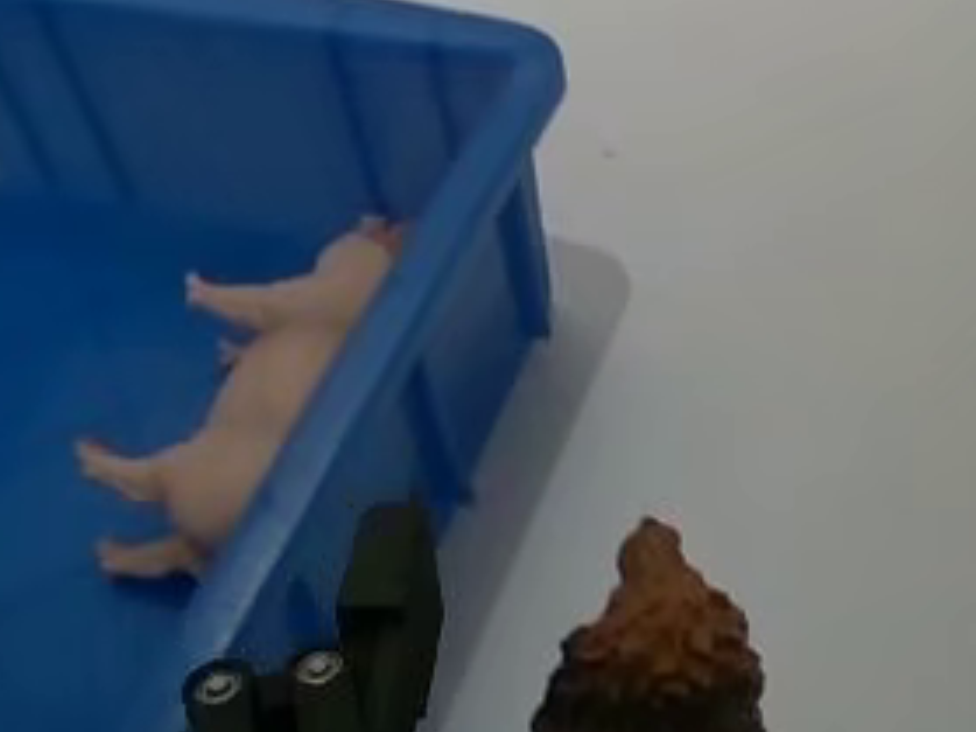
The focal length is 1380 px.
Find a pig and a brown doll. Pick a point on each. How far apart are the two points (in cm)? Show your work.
Pig: pixel (271, 380), depth ≈ 27.6 cm
Brown doll: pixel (645, 698), depth ≈ 18.5 cm
Offset across the image ≈ 8.3 cm
Depth offset = 27.6 - 18.5 = 9.1 cm
Straight-line distance = sqrt(offset across the image^2 + depth offset^2) = sqrt(8.3^2 + 9.1^2) = 12.3 cm
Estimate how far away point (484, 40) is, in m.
0.284
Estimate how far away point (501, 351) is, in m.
0.298
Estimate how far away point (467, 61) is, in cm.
28.7
